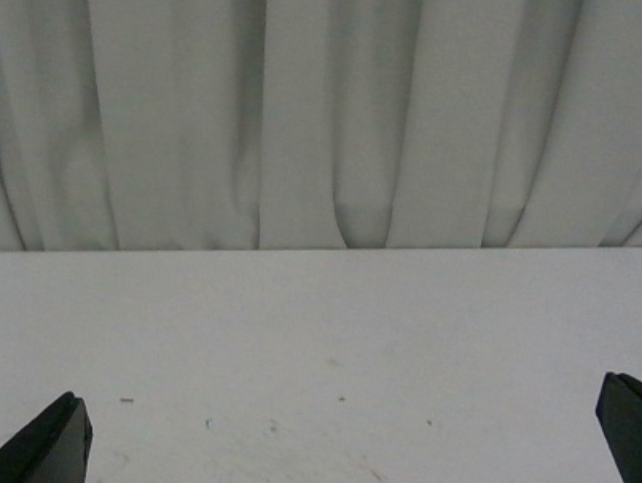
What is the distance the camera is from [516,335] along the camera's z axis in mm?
564

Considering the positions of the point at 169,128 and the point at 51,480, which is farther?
the point at 169,128

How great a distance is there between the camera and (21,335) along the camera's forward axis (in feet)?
1.746

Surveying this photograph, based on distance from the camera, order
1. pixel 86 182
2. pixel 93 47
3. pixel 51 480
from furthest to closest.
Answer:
pixel 86 182, pixel 93 47, pixel 51 480

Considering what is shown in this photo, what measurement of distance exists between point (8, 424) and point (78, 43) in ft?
1.010

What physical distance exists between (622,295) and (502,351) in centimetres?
16.6

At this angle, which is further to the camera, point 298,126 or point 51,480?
point 298,126

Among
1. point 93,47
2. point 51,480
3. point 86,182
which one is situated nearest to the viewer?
point 51,480

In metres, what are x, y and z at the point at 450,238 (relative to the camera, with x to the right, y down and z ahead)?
(0.122, -0.003, 0.619)

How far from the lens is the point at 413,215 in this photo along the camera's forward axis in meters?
0.604

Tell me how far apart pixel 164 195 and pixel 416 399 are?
287mm

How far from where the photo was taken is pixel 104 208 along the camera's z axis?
593 mm

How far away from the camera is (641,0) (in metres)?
0.514

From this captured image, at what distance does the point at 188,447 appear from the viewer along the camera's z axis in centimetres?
42.1

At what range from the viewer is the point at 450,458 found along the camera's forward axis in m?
0.426

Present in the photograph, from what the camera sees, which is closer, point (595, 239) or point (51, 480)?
point (51, 480)

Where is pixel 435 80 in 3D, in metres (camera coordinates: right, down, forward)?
(0.094, -0.133, 0.537)

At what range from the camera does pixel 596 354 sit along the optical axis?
547 millimetres

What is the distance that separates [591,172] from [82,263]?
1.644 ft

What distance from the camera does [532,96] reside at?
575 mm

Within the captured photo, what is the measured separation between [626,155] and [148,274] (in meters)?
0.459

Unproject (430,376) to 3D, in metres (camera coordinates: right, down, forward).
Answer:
(0.085, 0.106, 0.501)

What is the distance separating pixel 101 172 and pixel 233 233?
0.136 metres
